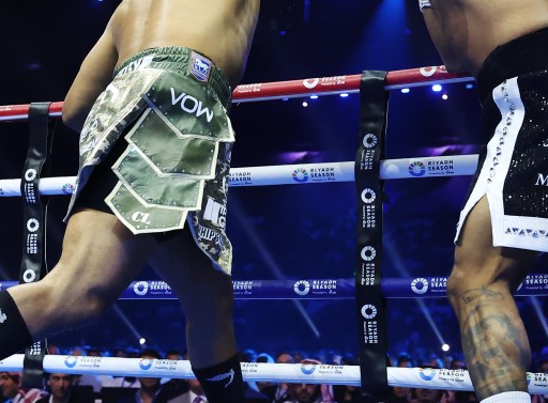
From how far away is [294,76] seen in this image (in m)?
11.5

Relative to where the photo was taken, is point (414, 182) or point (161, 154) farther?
point (414, 182)

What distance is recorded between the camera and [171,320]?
519 inches

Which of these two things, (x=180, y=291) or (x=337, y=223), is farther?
(x=337, y=223)

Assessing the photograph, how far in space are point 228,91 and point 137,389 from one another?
390cm

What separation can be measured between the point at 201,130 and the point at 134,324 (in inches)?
472

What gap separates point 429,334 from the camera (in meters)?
11.8

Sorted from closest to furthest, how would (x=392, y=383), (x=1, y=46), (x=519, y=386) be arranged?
(x=519, y=386)
(x=392, y=383)
(x=1, y=46)

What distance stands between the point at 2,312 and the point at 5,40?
974 centimetres

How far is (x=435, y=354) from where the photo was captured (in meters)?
11.5

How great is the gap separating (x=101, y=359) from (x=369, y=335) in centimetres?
76

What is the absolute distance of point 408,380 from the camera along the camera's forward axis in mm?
2216

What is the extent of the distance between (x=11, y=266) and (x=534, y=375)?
11675 mm

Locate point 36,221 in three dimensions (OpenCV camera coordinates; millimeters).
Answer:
(-692, 59, 2773)

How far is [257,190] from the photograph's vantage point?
13233 mm

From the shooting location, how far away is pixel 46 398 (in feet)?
18.2

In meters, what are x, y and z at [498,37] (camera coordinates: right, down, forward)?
(0.41, -0.30, 1.70)

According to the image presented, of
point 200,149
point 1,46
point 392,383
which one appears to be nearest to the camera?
point 200,149

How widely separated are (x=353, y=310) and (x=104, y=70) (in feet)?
35.4

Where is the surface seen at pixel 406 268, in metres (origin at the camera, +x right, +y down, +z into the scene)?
(1.75, 0.89, 12.27)

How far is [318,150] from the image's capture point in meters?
12.1

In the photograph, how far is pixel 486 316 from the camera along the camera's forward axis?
5.01ft

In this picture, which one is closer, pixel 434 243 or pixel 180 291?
pixel 180 291
